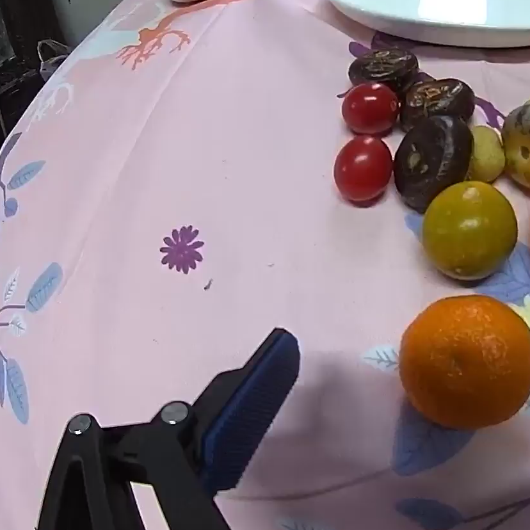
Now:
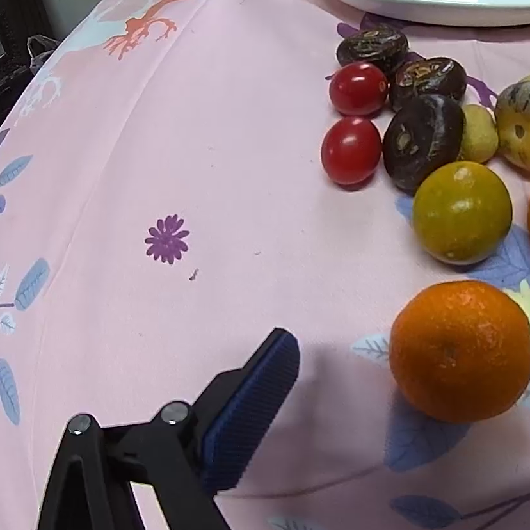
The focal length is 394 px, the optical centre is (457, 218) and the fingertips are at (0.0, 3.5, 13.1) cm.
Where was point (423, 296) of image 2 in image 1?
[432, 309]
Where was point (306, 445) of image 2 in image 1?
[314, 450]
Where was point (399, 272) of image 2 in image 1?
[408, 285]
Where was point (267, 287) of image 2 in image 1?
[280, 297]
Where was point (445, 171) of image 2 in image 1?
[453, 191]
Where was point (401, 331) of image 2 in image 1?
[410, 342]
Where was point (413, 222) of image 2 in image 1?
[422, 238]
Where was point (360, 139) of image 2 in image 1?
[371, 157]
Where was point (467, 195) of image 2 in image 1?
[475, 214]
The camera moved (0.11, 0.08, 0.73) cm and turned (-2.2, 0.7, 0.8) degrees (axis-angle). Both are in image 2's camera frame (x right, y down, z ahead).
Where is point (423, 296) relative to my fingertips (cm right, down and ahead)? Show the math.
Match in image 1: (432, 309)
Lens distortion: small
With the camera's turn undone = (432, 309) rotated by (2.2, -0.7, -0.8) degrees = (429, 294)
Shift in x = 429 - 423 = 6 px, too small to triangulate
Depth by eye ≈ 11.7 cm
Right of the camera = (x - centre x) * depth / focal length = (423 - 457) * 11.7 / 394 = -1.0 cm
Down from the camera = (y - centre y) * depth / focal length = (296 - 218) * 11.7 / 394 = 2.3 cm
Offset = (right, down, depth) - fingertips = (-1.0, 2.3, 11.7) - (0.0, 3.5, 13.1) = (-1.0, -1.2, -1.4) cm
Between the fingers? maybe
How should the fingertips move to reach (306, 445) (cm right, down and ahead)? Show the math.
Match in image 1: (314, 450)
Lens distortion: noticeable, but triangulation still works here
With the camera's turn undone = (314, 450) rotated by (2.2, -0.7, -0.8) degrees = (315, 433)
Shift in y = 433 - 445 = -12 px
Pixels from centre = 433 - 218 = 215 px
Depth = (focal length * move down - pixels from centre * move ahead) / shift = (394 * 0.08 - 215 * 0.73) / (-12) = (31.52 - 156.95) / (-12) = -125.43 / (-12) = 10.5 cm
Right of the camera ≈ -4.9 cm
Down from the camera ≈ 7.4 cm
Offset = (right, down, depth) - fingertips = (-4.9, 7.4, 10.5) - (0.0, 3.5, 13.1) = (-4.9, 3.9, -2.6) cm
Between the fingers? no
